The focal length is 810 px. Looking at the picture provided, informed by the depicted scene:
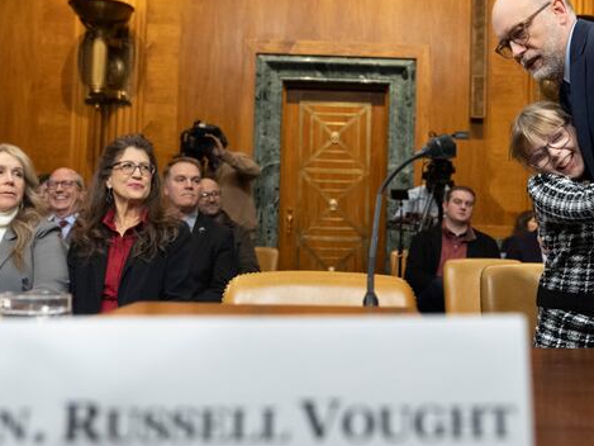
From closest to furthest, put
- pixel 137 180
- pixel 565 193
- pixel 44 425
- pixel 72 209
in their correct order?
pixel 44 425
pixel 565 193
pixel 137 180
pixel 72 209

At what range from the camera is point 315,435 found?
31 centimetres

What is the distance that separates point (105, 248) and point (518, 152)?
1.71 metres

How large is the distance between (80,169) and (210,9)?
1.72 metres

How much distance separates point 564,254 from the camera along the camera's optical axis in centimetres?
197

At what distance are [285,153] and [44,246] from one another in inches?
170

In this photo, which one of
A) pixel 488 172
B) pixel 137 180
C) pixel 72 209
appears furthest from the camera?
pixel 488 172

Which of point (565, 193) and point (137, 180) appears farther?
point (137, 180)

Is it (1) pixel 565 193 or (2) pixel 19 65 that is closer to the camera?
(1) pixel 565 193

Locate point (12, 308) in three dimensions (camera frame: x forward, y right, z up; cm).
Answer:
(73, -25, -8)

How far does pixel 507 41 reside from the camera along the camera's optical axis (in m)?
2.06

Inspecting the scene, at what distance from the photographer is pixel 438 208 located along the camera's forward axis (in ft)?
18.3

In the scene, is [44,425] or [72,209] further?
[72,209]

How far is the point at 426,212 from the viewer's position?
581 centimetres

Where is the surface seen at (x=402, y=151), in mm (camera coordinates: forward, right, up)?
(6843, 889, 604)

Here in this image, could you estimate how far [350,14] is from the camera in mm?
6927

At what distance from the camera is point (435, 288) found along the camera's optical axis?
413cm

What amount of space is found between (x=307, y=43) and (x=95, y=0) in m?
1.73

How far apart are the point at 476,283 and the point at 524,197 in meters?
4.46

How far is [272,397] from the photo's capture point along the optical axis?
31 cm

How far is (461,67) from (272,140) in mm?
1717

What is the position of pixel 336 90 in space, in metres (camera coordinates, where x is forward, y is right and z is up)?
(7.13, 0.35, 1.16)

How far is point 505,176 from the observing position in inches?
268
